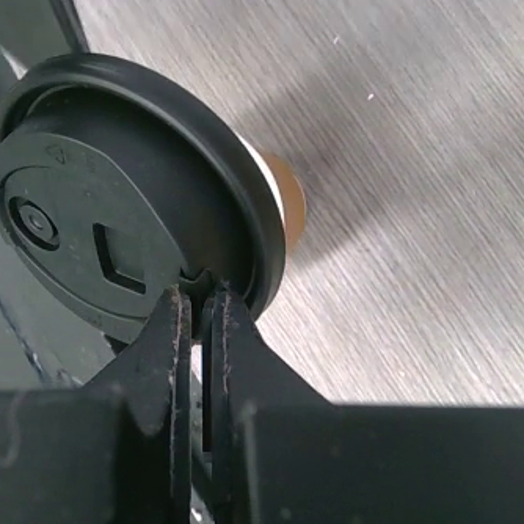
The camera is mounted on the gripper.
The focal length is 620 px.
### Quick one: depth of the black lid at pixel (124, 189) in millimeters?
Maybe 133 mm.

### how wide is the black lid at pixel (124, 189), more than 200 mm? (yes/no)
no

